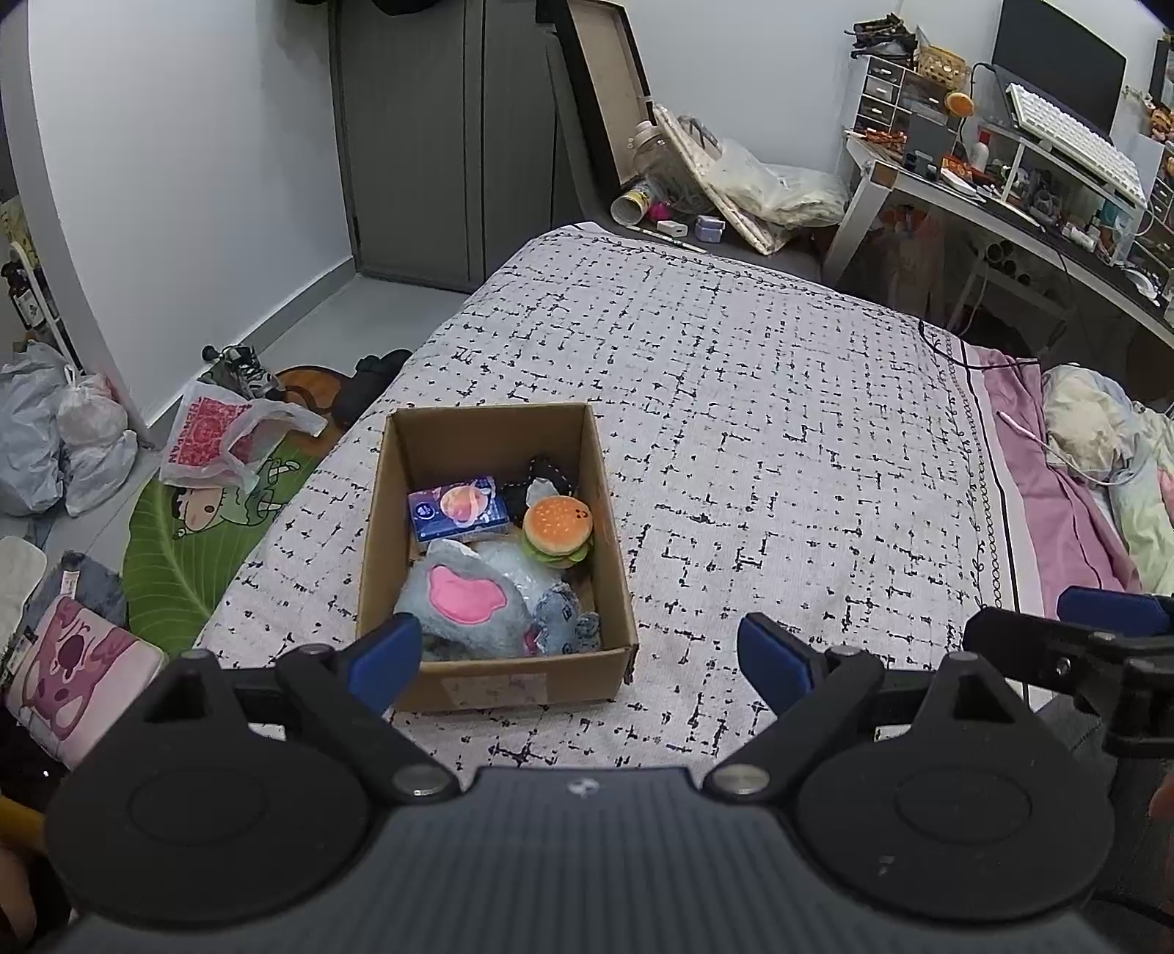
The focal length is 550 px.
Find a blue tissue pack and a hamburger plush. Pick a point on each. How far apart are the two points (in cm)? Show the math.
Blue tissue pack: at (470, 508), depth ≈ 41.6 cm
Hamburger plush: at (556, 528), depth ≈ 37.8 cm
Gap in the image plane ≈ 6.9 cm
Depth gap = 41.6 − 37.8 = 3.8 cm
Straight-line distance = √(gap in the image plane² + depth gap²) = √(6.9² + 3.8²) = 7.9 cm
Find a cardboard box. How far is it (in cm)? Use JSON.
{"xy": [430, 445], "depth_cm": 41.6}
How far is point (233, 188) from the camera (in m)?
1.032
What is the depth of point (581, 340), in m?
0.606
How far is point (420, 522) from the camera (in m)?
0.405
